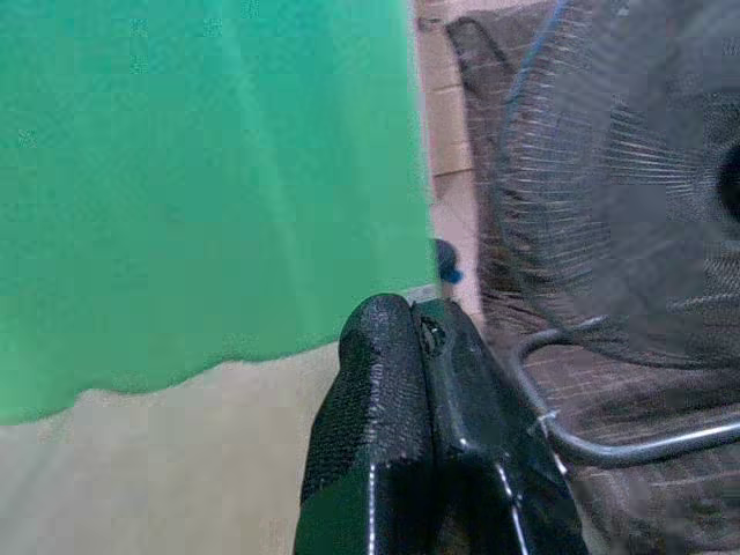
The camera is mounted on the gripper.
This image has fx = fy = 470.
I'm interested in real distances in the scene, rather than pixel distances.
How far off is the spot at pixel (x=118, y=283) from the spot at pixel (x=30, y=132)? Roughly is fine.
Somewhere around 0.09 meters.
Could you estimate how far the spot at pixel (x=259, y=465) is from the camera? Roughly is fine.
Looks like 0.24 meters.
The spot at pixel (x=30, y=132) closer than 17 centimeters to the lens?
No.
